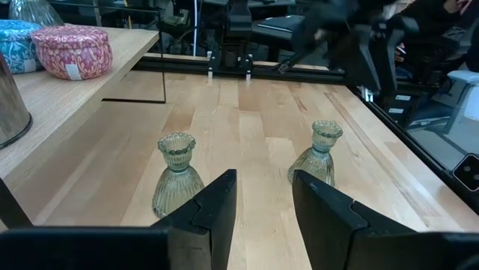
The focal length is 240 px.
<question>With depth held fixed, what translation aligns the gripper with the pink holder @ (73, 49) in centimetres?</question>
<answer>16.4 cm left, 5.6 cm up</answer>
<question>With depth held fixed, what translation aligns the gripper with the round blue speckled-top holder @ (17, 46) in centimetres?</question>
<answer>21.9 cm left, 5.9 cm up</answer>
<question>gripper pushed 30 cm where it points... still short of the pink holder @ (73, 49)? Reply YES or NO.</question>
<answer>NO</answer>
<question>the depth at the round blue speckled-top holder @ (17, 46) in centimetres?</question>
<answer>~22.3 cm</answer>
